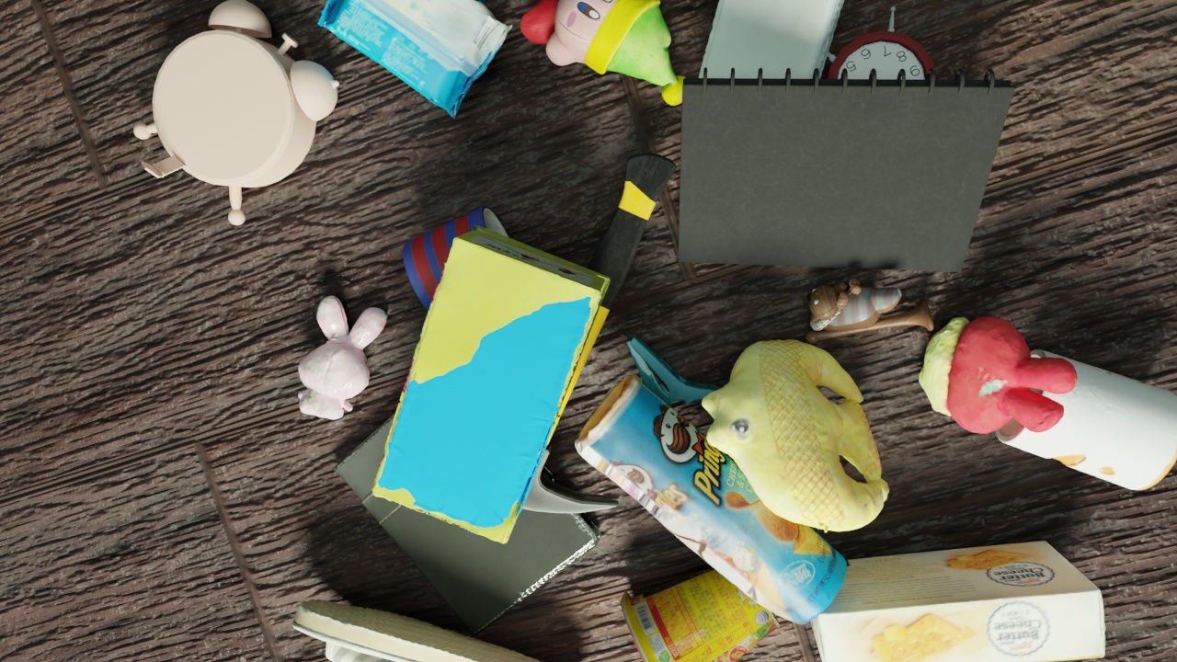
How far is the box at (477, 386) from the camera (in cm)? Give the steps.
Endpoints: (537, 248), (439, 519)
True size: about 22.6 cm
Apparent size = sqrt((537 - 439)^2 + (519 - 248)^2) = 288 px
Focal length: about 840 px
Depth = focal length * true size / apparent size = 840 * 22.6 / 288 = 65.9 cm
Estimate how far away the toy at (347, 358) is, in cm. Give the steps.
Endpoints: (340, 301), (306, 415)
True size: about 10.8 cm
Apparent size = sqrt((340 - 306)^2 + (415 - 301)^2) = 119 px
Depth = focal length * true size / apparent size = 840 * 10.8 / 119 = 76.2 cm
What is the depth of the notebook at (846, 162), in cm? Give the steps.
Endpoints: (679, 172), (990, 172)
True size: about 24.2 cm
Apparent size = 990 - 679 = 311 px
Depth = focal length * true size / apparent size = 840 * 24.2 / 311 = 65.4 cm
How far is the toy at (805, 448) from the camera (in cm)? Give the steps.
Endpoints: (735, 362), (876, 518)
True size: about 16.6 cm
Apparent size = sqrt((876 - 735)^2 + (518 - 362)^2) = 210 px
Depth = focal length * true size / apparent size = 840 * 16.6 / 210 = 66.4 cm
